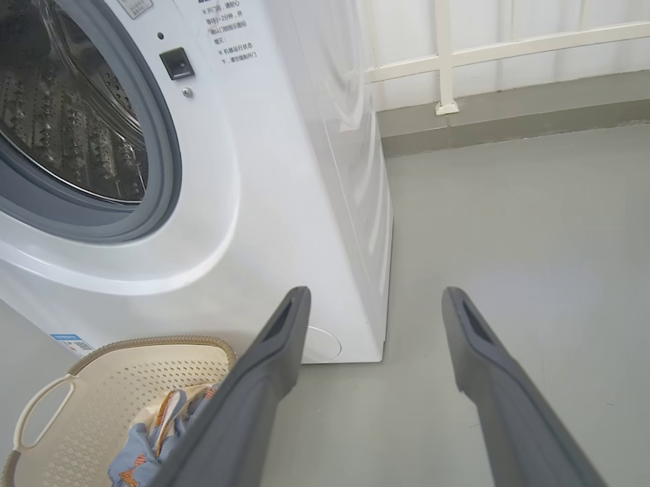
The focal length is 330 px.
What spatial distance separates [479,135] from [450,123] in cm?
9.5

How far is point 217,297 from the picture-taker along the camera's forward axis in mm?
465

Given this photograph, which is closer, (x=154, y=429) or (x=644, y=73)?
(x=154, y=429)

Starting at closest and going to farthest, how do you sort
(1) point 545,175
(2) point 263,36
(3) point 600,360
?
(2) point 263,36
(3) point 600,360
(1) point 545,175

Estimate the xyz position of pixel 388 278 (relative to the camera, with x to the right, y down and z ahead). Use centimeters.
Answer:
(12.5, 6.8, 64.3)

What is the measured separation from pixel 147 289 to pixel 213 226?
0.167m

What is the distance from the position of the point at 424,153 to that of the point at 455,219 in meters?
0.366

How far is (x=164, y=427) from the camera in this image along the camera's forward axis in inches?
17.83

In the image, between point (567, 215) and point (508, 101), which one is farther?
point (508, 101)

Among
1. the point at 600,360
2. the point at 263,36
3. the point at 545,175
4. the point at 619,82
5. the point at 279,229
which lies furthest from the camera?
the point at 619,82

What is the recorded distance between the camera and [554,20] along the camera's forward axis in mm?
864

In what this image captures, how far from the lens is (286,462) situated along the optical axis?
0.463 meters

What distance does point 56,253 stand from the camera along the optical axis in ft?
1.609

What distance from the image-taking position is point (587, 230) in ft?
1.982

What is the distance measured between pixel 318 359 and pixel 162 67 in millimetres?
430

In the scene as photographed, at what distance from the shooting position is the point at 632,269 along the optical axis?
51.0 centimetres

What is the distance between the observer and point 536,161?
0.834 metres

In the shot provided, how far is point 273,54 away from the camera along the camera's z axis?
0.248 meters

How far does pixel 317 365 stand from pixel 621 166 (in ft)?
2.736

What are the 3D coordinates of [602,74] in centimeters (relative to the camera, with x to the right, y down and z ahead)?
(89.2, -54.7, 96.4)

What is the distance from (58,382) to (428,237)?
2.229 feet

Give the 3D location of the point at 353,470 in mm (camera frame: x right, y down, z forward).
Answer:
(36, 291, 426)

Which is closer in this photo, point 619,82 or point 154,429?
point 154,429
